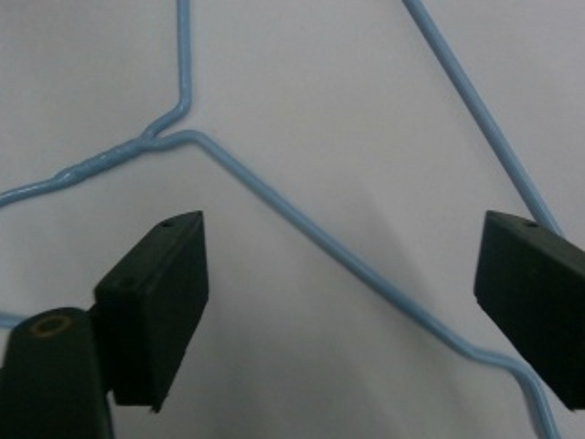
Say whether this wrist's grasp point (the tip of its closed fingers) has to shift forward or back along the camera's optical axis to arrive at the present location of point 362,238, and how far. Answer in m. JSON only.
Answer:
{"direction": "forward", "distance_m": 0.034}

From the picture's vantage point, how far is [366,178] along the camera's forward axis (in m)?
0.15

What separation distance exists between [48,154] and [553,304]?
0.17m

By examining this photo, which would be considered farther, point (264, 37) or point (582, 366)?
point (264, 37)

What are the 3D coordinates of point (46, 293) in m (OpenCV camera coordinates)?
(-0.089, 0.027, 0.145)

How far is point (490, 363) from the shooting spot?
0.454 ft

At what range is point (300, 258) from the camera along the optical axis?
0.476 feet

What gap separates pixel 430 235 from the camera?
0.14 m

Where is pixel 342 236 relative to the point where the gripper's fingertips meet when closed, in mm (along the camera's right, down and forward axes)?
(6, 0, 34)

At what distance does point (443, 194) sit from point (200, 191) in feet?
0.30

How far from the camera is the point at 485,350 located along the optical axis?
140 mm

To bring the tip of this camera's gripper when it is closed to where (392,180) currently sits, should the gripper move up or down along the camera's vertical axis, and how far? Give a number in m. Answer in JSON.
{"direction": "up", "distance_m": 0.021}

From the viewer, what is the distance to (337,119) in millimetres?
152

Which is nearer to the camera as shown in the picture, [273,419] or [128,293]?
[128,293]

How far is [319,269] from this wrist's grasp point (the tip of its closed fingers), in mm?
35

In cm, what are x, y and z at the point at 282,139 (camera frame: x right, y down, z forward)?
(-0.4, -3.0, 15.1)

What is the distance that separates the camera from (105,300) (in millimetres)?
65

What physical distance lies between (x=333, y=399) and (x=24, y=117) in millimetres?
156

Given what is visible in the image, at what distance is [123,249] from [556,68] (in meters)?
0.18

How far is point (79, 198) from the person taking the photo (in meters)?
0.15

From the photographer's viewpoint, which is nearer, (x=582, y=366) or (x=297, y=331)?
(x=582, y=366)

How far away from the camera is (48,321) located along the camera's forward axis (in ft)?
0.22

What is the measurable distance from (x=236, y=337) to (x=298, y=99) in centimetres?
9.2

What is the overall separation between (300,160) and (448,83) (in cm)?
6.6

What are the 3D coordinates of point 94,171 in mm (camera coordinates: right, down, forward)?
(-74, -18, 150)
